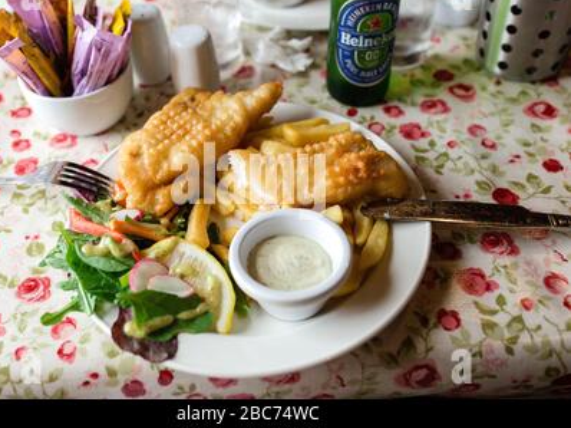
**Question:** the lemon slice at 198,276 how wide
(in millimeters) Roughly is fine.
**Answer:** roughly 25 mm

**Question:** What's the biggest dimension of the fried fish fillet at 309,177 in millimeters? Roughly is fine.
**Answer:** Looks like 126 mm.

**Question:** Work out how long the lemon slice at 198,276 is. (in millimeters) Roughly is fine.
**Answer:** Around 69 mm long.

